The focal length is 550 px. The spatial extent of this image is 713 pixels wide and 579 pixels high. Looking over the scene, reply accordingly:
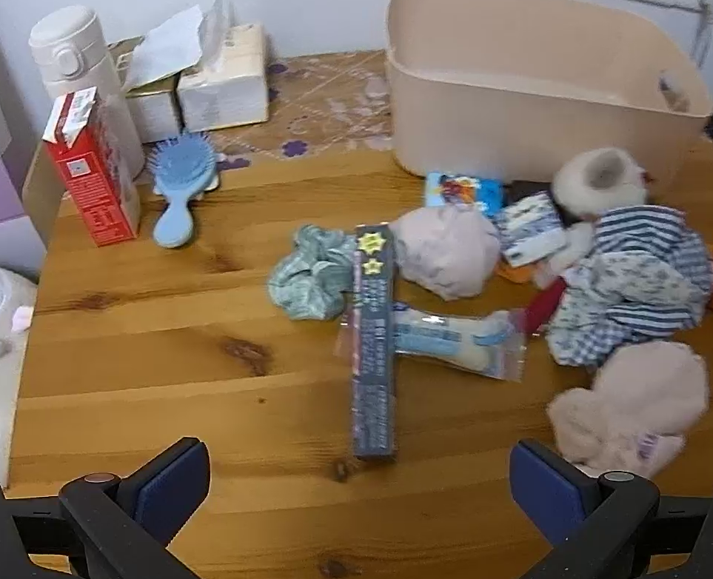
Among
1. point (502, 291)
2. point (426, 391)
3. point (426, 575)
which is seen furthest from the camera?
point (502, 291)

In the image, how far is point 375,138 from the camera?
1.753 feet

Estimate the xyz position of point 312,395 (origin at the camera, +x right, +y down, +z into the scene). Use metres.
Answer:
(-0.031, 0.073, 0.378)

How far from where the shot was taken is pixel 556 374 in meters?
0.38

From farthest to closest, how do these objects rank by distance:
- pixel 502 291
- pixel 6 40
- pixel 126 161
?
pixel 6 40, pixel 126 161, pixel 502 291

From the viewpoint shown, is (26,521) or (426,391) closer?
(26,521)

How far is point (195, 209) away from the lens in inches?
19.07

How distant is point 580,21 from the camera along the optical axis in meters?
0.52

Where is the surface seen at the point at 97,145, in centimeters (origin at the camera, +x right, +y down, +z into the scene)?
(-19.8, -11.2, 38.2)

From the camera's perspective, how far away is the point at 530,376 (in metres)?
0.38

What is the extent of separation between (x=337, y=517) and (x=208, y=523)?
0.08 metres

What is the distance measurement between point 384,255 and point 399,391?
0.09 metres

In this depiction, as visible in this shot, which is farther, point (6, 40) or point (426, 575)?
point (6, 40)

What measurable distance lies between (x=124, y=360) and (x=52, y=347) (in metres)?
0.07

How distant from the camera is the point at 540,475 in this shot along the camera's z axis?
0.372ft

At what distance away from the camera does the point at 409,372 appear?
0.39 metres

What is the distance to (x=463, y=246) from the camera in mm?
380

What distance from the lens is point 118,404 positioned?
37.4 cm

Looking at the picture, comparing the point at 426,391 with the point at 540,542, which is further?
the point at 426,391

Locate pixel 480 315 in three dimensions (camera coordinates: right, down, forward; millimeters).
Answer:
(94, 19, 412)

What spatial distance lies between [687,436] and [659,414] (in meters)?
0.08

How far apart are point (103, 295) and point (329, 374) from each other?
20.7 centimetres

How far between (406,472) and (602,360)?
15.6cm
